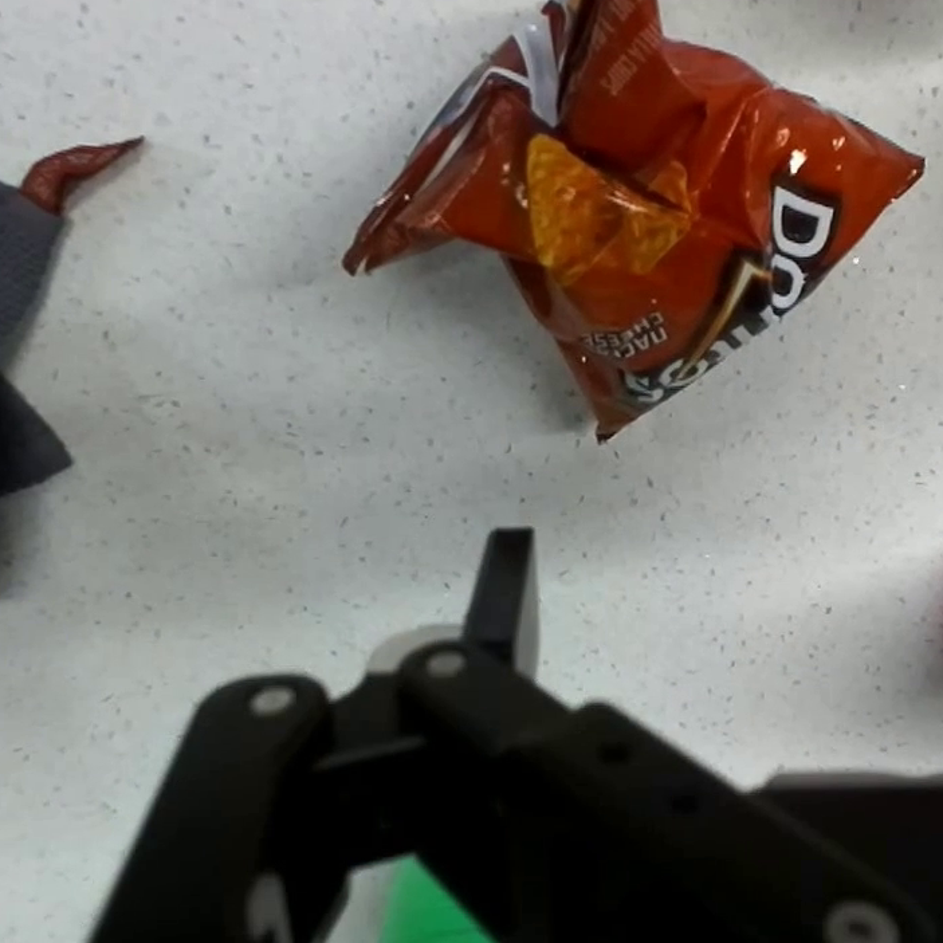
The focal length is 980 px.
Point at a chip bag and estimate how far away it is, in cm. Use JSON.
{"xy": [670, 189], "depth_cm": 23.9}
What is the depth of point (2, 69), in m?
0.281
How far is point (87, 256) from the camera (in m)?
0.307
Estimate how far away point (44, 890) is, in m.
0.428
